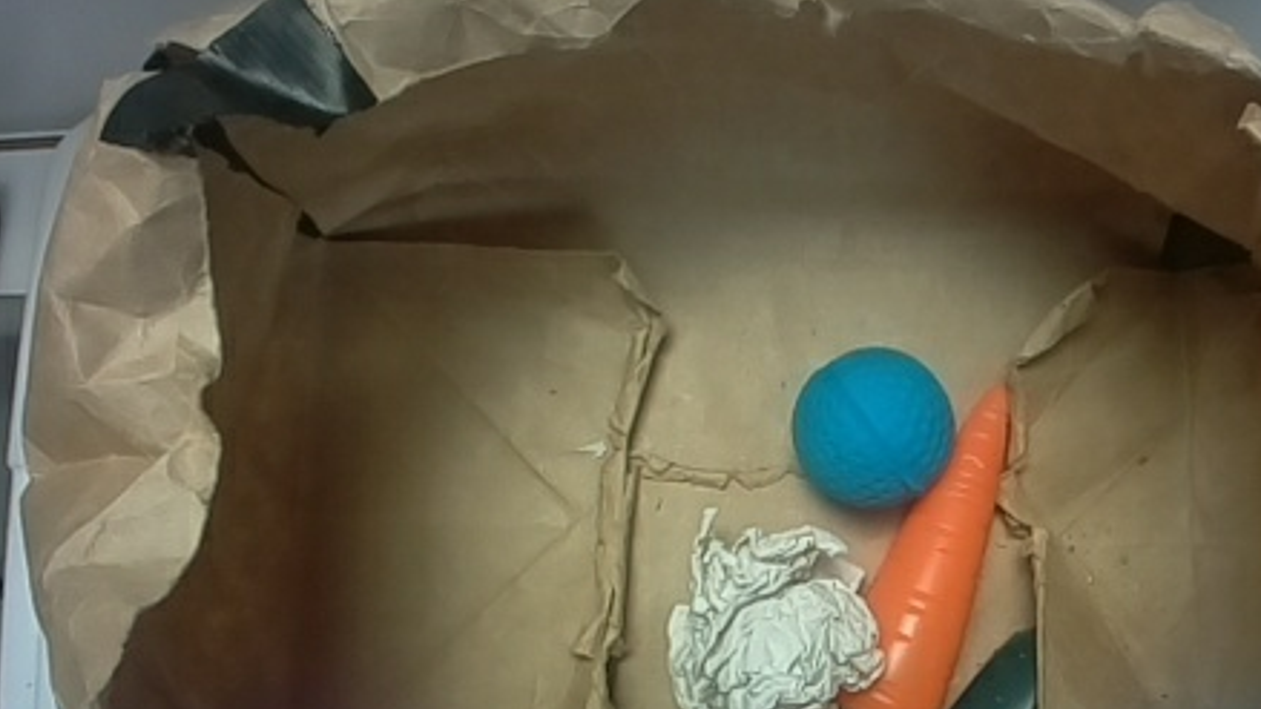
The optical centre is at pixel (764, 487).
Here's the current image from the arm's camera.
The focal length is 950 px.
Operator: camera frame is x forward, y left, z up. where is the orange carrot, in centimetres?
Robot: (23.2, -4.1, -1.9)
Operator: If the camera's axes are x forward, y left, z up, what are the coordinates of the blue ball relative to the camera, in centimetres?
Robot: (22.0, -2.6, 1.5)
